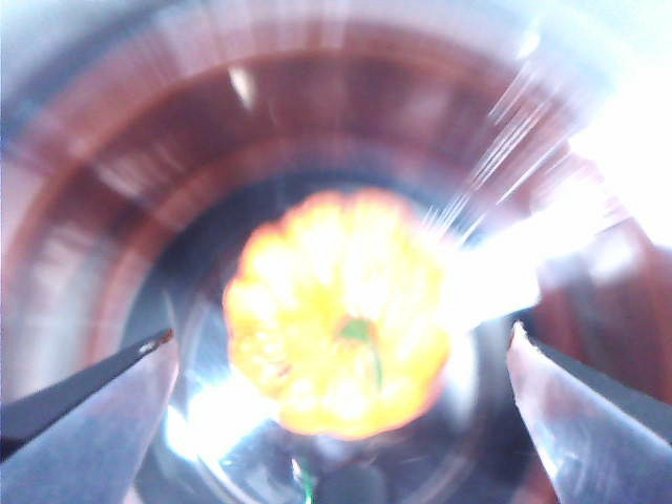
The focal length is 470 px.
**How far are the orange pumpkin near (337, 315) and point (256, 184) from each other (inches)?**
3 in

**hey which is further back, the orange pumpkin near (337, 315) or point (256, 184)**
Point (256, 184)

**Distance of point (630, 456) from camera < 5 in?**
Yep

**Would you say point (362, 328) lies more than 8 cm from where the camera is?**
Yep

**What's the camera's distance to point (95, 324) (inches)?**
7 in

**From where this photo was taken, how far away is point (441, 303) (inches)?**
6 in

